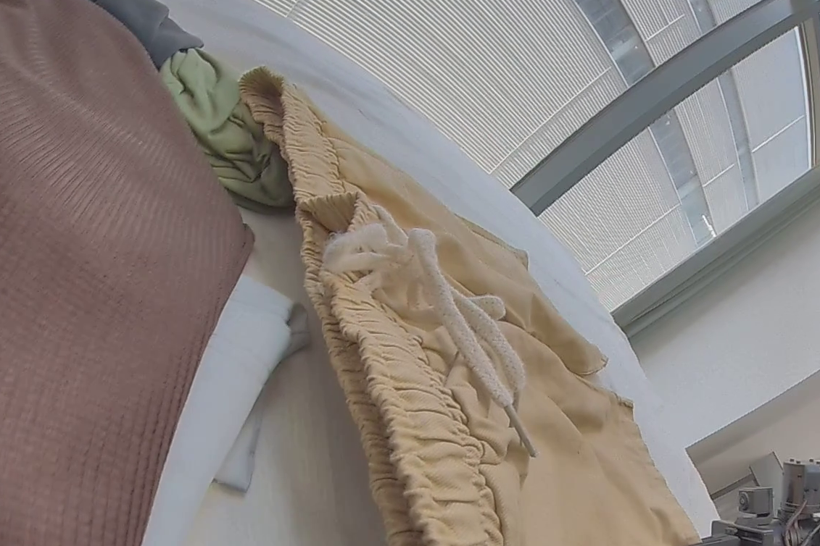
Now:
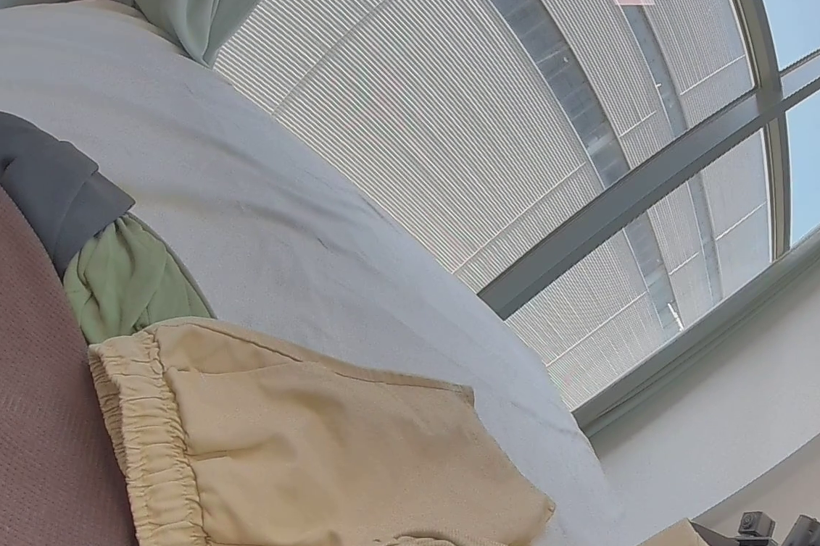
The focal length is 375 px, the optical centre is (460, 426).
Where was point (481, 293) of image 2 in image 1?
[512, 189]
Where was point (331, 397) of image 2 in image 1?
[407, 202]
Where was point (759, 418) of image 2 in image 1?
[796, 326]
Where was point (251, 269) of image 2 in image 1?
hidden
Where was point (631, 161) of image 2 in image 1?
[658, 60]
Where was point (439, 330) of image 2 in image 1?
[480, 206]
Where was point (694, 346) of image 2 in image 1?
[730, 251]
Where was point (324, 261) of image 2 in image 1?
[369, 127]
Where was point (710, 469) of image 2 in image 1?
[745, 377]
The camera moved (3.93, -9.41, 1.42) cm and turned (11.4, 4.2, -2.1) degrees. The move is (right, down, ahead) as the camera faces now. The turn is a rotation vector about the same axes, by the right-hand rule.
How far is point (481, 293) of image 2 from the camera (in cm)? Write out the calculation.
In image 1: (512, 189)
Lens distortion: too large to triangulate
Estimated depth ≈ 151.0 cm
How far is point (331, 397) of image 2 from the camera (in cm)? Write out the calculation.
In image 1: (407, 202)
Lens distortion: too large to triangulate
Estimated depth ≈ 26.2 cm
